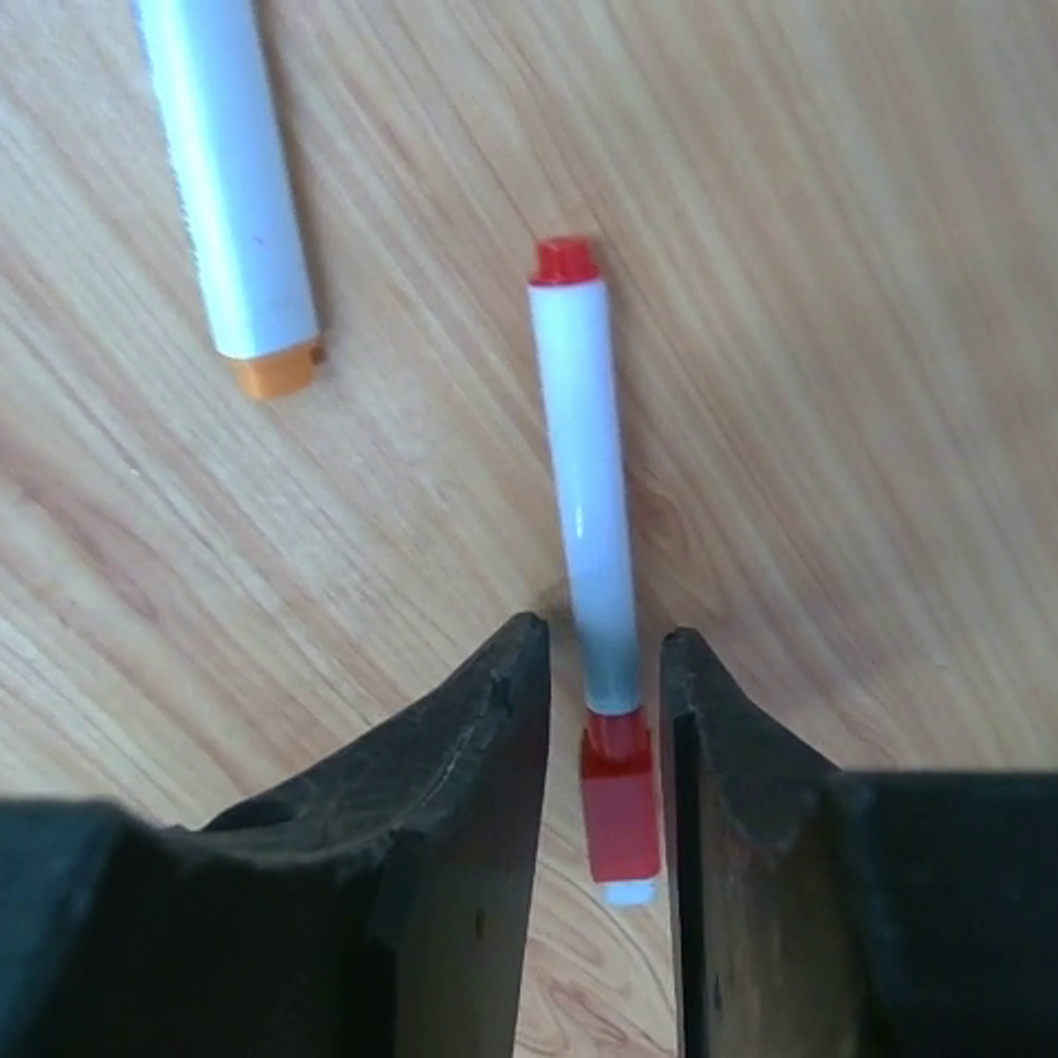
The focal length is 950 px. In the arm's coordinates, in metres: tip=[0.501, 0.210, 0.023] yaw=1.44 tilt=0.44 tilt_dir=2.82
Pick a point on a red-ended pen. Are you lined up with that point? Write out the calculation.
Red-ended pen: pixel (567, 285)
Where the gripper would land: (600, 637)
Offset right in the image ~ -0.002 m
Offset up in the image ~ 0.056 m
Image right, in the arm's axes = (cos(yaw), sin(yaw)) = (cos(1.44), sin(1.44)) = (0.130, 0.991)
Image up, in the arm's axes = (-sin(yaw), cos(yaw)) = (-0.991, 0.130)
Move = offset right * image right + offset up * image up = -0.002 * (0.130, 0.991) + 0.056 * (-0.991, 0.130) = (-0.056, 0.005) m
New position = tip + move = (0.501, 0.210) + (-0.056, 0.005) = (0.445, 0.215) m
Length of the move = sqrt((-0.056)**2 + 0.005**2) = 0.056 m
Lined up (within 0.02 m)? 0.056 >= 0.02, so no
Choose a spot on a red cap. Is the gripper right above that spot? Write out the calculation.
Red cap: pixel (618, 750)
Where the gripper would land: (600, 637)
Offset right in the image ~ 0.002 m
Offset up in the image ~ -0.018 m
Image right, in the arm's axes = (cos(yaw), sin(yaw)) = (cos(1.44), sin(1.44)) = (0.130, 0.991)
Image up, in the arm's axes = (-sin(yaw), cos(yaw)) = (-0.991, 0.130)
Move = offset right * image right + offset up * image up = 0.002 * (0.130, 0.991) + (-0.018) * (-0.991, 0.130) = (0.018, 0.000) m
New position = tip + move = (0.501, 0.210) + (0.018, 0.000) = (0.519, 0.210) m
Length of the move = sqrt(0.018**2 + 0.000**2) = 0.018 m
Lined up (within 0.02 m)? 0.018 < 0.02, so yes
